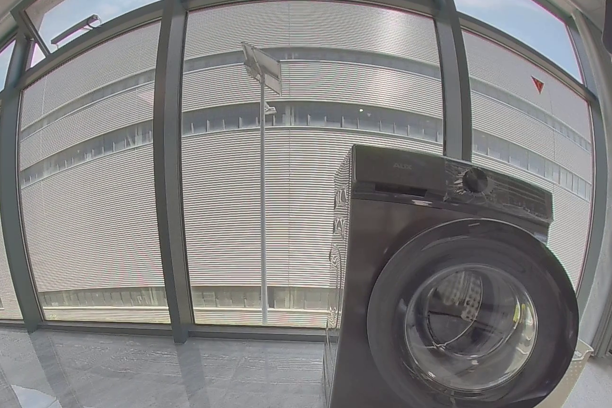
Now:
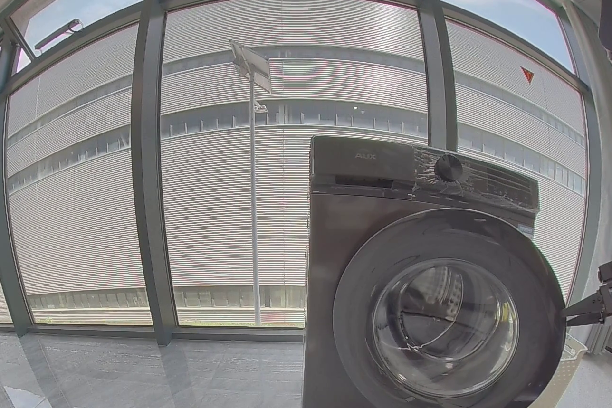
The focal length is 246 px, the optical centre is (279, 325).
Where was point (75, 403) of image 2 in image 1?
[86, 403]
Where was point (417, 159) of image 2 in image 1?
[448, 171]
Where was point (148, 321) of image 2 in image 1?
[163, 319]
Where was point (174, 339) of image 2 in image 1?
[191, 338]
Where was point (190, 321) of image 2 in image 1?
[204, 320]
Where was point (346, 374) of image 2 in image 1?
[373, 372]
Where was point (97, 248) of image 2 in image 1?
[107, 246]
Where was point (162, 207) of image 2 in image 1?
[182, 206]
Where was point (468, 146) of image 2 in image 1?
[478, 153]
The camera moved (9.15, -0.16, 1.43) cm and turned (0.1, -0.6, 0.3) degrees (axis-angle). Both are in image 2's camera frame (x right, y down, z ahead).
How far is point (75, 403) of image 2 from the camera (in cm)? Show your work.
Same point in image 1: (86, 403)
Lens distortion: too large to triangulate
Depth by eye ≈ 86.0 cm
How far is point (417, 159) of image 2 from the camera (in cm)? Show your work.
Same point in image 1: (448, 171)
Lens distortion: too large to triangulate
Depth by eye ≈ 40.6 cm
